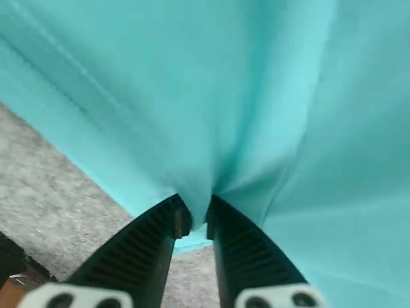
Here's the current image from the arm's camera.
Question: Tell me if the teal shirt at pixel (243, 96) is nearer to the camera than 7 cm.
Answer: Nope.

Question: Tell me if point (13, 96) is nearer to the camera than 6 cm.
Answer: Nope.

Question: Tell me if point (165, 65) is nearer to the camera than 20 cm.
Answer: Yep.

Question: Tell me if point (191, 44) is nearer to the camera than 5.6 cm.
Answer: Nope.

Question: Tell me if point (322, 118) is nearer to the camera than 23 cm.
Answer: Yep.

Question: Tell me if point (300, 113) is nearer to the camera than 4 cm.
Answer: Nope.

